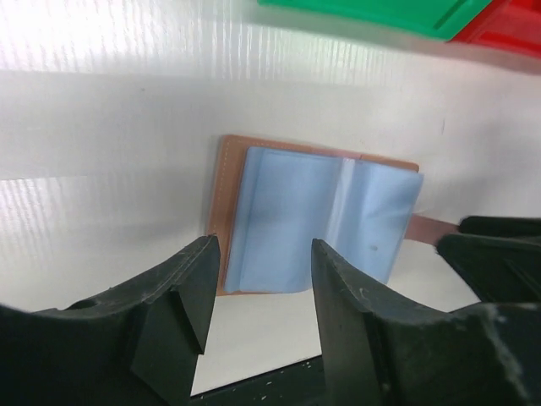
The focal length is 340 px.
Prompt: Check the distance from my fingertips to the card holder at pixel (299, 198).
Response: I'd put it at 0.075 m.

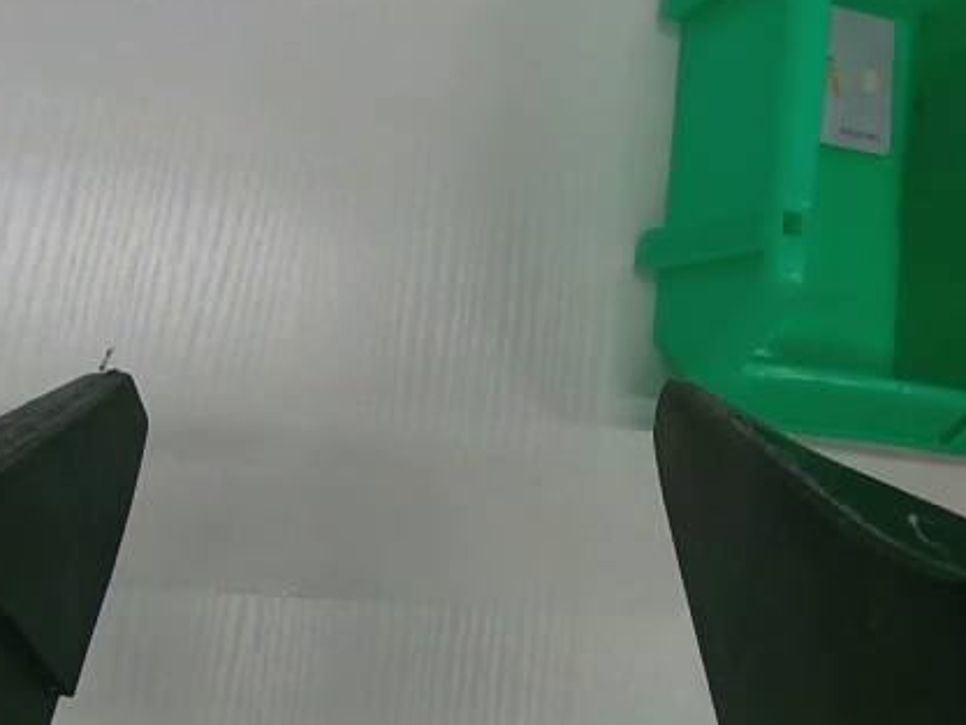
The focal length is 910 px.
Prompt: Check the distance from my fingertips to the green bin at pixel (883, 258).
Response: I'd put it at 0.262 m.

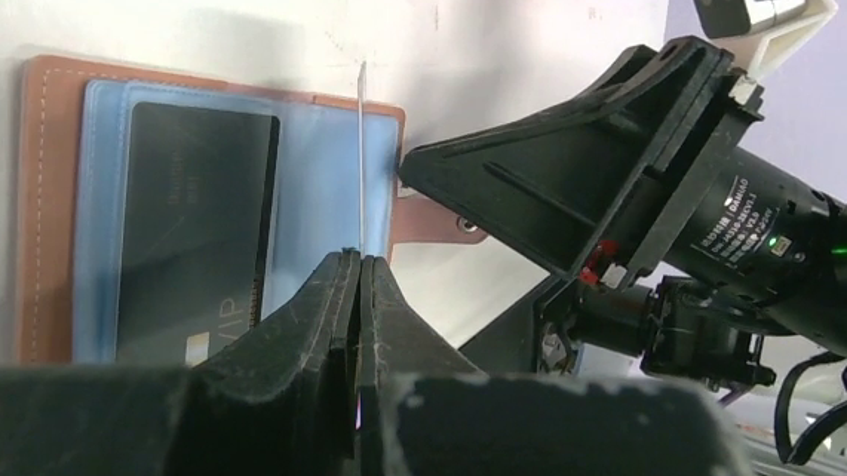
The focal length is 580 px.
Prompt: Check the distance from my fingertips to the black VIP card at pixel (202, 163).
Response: I'd put it at 0.062 m.

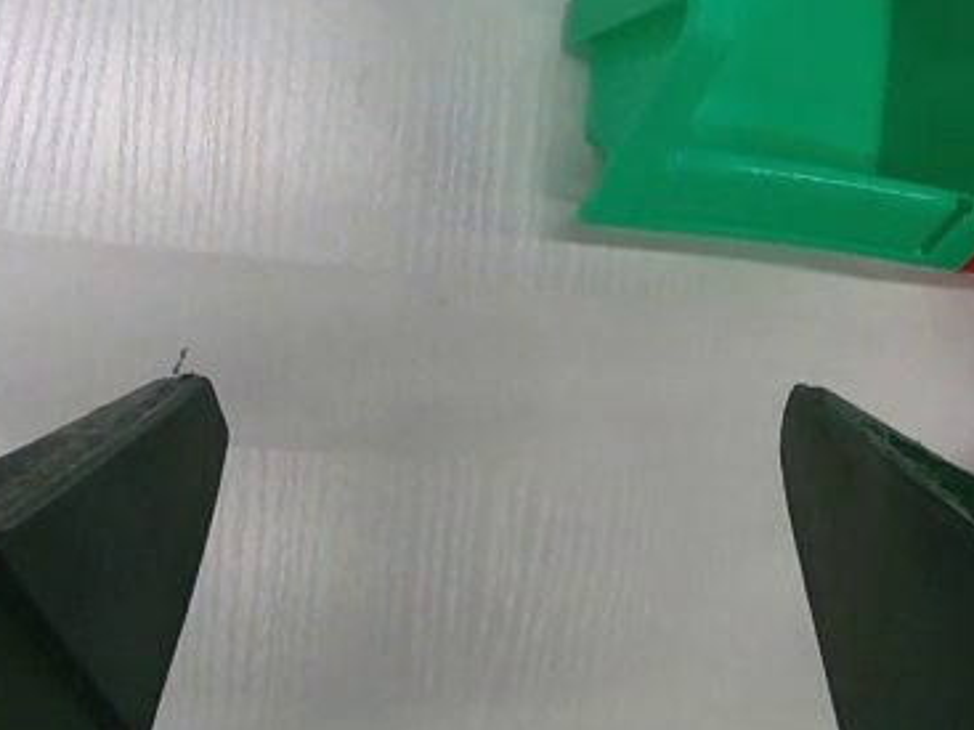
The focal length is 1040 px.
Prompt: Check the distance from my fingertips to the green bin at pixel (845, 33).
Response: I'd put it at 0.220 m.

